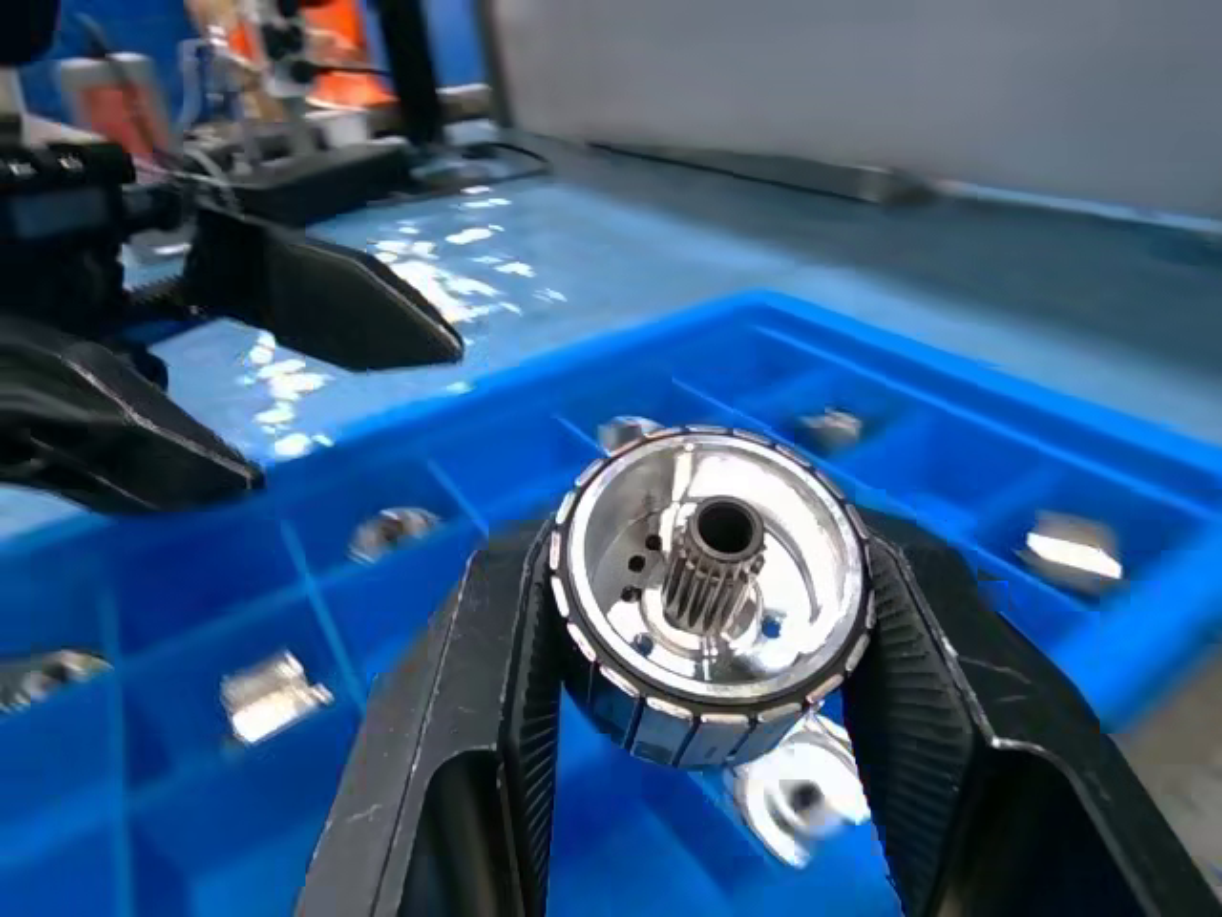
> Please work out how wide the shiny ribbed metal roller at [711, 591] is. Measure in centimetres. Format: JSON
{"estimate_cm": 3.2}
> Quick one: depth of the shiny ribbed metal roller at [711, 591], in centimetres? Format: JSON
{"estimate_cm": 7.6}
